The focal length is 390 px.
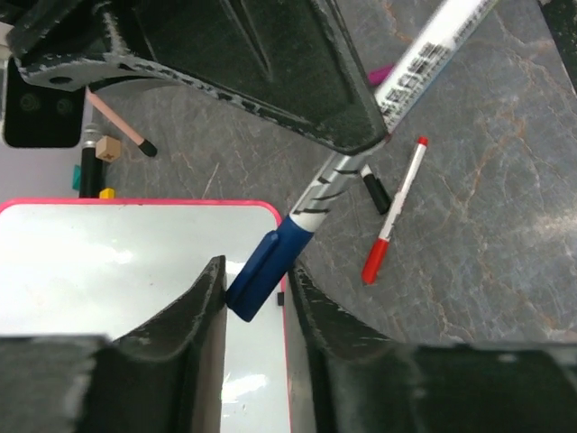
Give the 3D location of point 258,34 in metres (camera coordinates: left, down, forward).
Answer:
(0.009, -0.051, 0.110)

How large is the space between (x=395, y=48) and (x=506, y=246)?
227 millimetres

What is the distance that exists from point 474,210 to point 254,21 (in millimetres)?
281

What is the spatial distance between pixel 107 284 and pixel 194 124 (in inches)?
11.64

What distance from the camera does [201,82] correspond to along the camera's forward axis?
4.55 inches

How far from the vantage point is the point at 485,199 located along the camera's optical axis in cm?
33.0

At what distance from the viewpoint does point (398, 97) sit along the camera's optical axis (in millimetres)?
108

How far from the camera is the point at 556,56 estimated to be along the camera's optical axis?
326 millimetres

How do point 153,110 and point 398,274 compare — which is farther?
point 153,110

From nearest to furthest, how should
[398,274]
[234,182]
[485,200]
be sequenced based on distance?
[485,200]
[398,274]
[234,182]

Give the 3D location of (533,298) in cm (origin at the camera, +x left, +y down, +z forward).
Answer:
(-18.0, 6.0, 29.7)

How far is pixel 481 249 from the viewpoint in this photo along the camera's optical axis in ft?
1.059

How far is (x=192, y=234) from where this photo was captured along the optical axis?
384 mm

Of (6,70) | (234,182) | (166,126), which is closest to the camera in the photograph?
(6,70)

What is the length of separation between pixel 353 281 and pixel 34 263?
295 mm

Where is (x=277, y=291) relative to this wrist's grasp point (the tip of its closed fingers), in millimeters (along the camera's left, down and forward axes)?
(0, 55, 236)

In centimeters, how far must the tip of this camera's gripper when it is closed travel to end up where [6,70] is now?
13.1

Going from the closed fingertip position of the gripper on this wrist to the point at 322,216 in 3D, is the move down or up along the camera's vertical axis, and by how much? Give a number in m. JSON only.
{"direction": "up", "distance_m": 0.019}

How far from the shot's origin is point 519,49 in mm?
343

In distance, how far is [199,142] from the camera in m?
0.550

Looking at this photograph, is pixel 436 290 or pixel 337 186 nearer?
pixel 337 186

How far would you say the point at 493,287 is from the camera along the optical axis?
12.31 inches

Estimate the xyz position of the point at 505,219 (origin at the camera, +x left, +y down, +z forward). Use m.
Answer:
(-0.171, 0.003, 0.319)

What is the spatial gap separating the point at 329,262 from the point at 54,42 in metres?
0.313

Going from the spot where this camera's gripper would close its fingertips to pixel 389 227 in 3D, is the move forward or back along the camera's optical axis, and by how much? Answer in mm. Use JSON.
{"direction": "forward", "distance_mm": 212}

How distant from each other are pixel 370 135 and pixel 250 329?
298 millimetres
